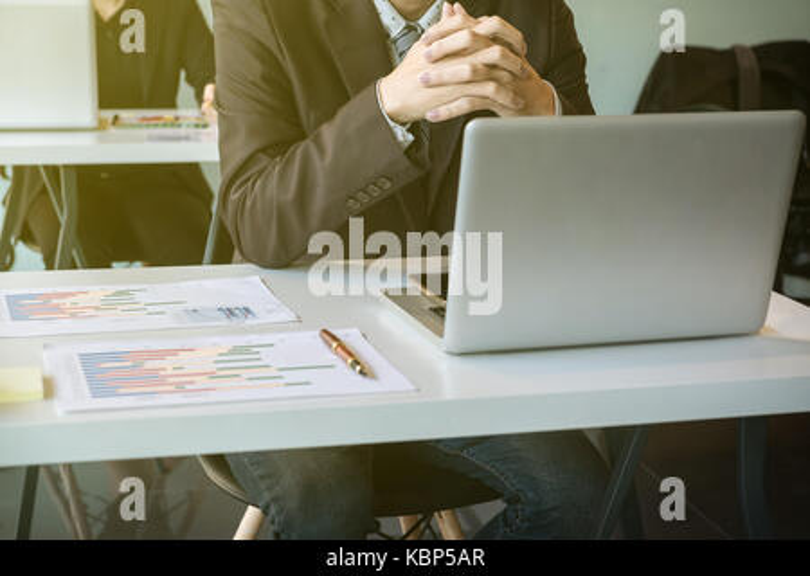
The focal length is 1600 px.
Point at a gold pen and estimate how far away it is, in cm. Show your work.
Location: (346, 353)
Endpoints: (321, 332), (373, 377)
Size in the image = √((373 − 321)² + (377 − 332)²) = 69 px
True size ≈ 6.0 cm
Depth = focal length × true size / size in the image = 1600 × 6.0 / 69 = 139.1 cm
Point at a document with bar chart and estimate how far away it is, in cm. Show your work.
Location: (211, 369)
Endpoints: (45, 373), (391, 366)
Size in the image = √((391 − 45)² + (373 − 366)²) = 346 px
True size ≈ 29.0 cm
Depth = focal length × true size / size in the image = 1600 × 29.0 / 346 = 134.1 cm
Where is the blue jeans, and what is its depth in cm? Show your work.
Location: (501, 465)
Endpoints: (245, 486), (605, 479)
Size in the image = √((605 − 245)² + (486 − 479)²) = 360 px
True size ≈ 36.0 cm
Depth = focal length × true size / size in the image = 1600 × 36.0 / 360 = 160.0 cm
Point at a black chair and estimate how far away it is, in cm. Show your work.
Location: (389, 494)
Endpoints: (206, 472), (497, 497)
Size in the image = √((497 − 206)² + (497 − 472)²) = 292 px
True size ≈ 30.2 cm
Depth = focal length × true size / size in the image = 1600 × 30.2 / 292 = 165.5 cm
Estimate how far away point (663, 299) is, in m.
1.409
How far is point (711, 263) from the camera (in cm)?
140.8
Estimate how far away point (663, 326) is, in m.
1.425
